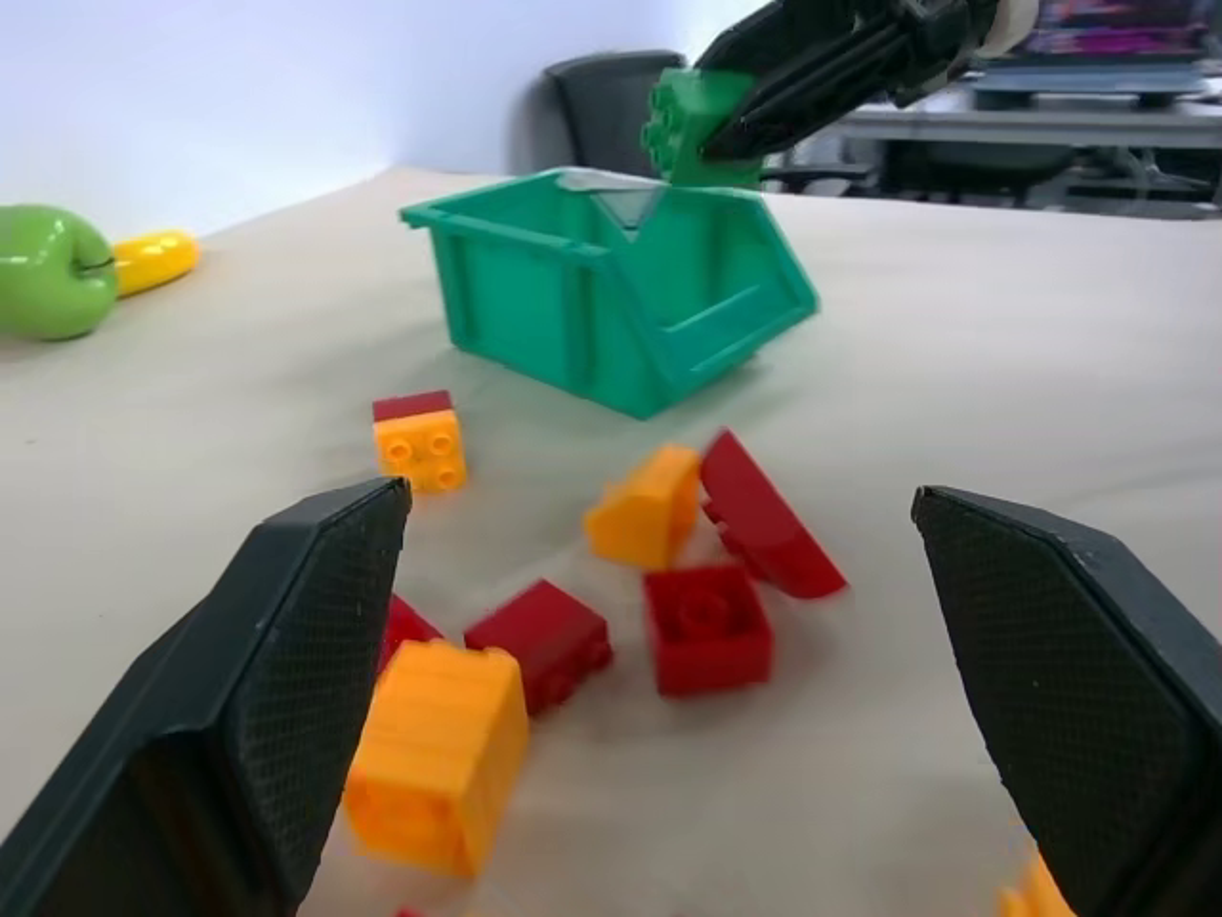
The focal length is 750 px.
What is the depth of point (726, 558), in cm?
25.6
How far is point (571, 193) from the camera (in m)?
0.433
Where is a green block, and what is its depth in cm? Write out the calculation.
Pixel: (694, 100)
Opposite edges: (702, 71), (702, 184)
Size in the image = 184 - 71 = 113 px
Actual size ≈ 4.3 cm
Depth = focal length * actual size / size in the image = 750 * 4.3 / 113 = 28.5 cm
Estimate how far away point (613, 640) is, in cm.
22.9
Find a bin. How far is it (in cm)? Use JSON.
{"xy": [617, 287], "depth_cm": 32.2}
